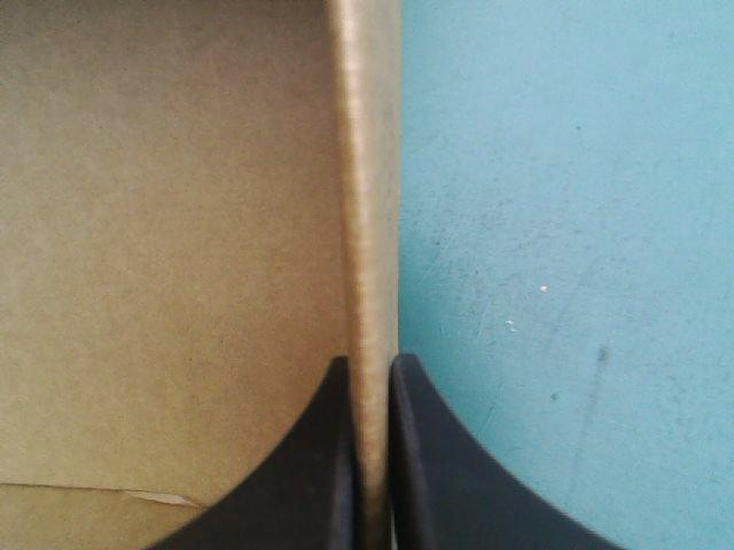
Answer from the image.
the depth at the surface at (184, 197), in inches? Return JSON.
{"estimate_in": 7.3}
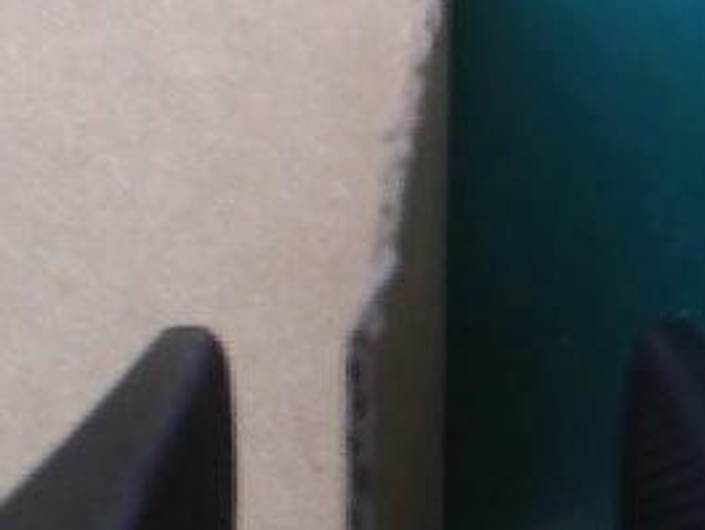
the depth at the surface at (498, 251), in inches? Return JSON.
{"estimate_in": 6.1}
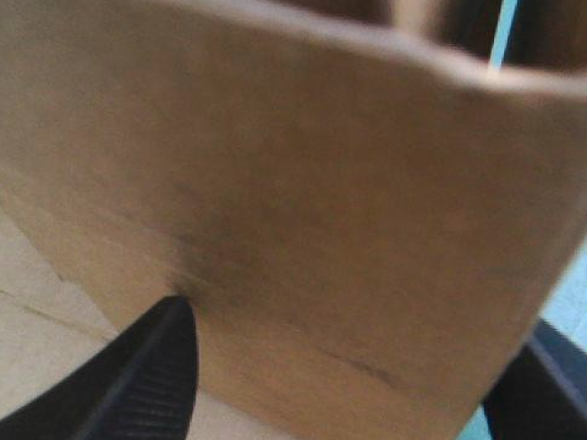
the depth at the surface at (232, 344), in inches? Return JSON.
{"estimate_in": 5.6}
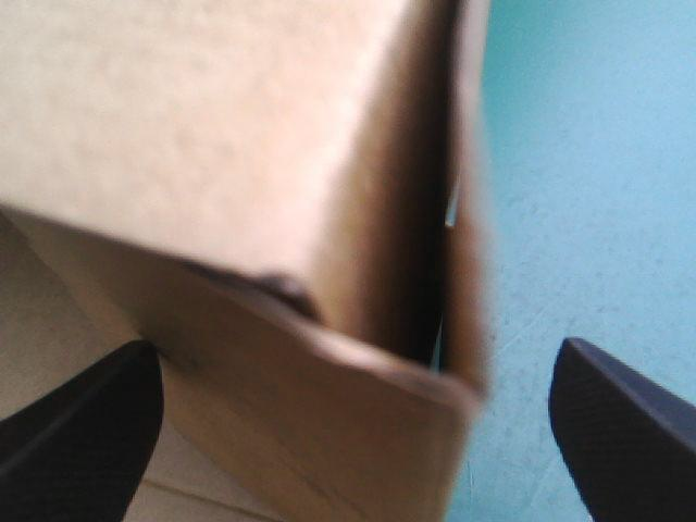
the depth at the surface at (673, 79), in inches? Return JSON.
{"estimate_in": 11.6}
